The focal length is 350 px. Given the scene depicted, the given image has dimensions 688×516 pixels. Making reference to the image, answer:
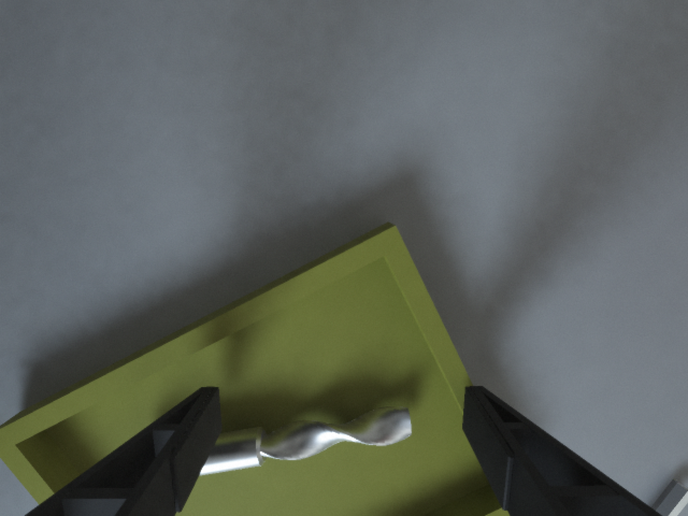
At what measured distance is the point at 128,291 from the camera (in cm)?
10.7

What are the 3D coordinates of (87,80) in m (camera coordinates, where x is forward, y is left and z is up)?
(0.096, 0.071, 0.049)

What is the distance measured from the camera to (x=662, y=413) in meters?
0.124

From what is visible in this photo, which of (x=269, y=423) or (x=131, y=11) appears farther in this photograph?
(x=269, y=423)

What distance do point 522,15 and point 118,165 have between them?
0.123 m

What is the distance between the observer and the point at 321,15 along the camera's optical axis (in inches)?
3.78

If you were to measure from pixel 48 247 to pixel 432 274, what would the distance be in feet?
0.383

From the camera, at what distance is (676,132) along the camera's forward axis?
10.6cm

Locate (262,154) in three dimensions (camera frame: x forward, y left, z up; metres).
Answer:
(0.102, 0.024, 0.030)

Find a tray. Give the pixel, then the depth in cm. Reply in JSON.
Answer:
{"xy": [284, 383], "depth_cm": 11.2}

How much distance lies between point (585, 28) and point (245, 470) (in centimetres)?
17.2

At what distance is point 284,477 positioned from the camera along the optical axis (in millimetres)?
118

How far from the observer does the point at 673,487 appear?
12.6cm

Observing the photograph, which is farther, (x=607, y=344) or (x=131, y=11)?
(x=607, y=344)

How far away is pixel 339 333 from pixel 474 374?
49 millimetres

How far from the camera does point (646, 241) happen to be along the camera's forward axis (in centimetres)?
11.2

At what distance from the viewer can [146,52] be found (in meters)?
0.096
